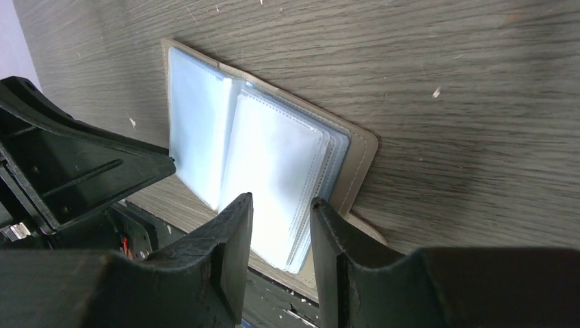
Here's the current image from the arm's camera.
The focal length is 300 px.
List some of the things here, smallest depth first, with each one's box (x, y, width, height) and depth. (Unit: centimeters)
beige cardboard sheet: [161, 38, 217, 250], 13.2 cm
white notebook: [168, 47, 182, 226], 17.5 cm

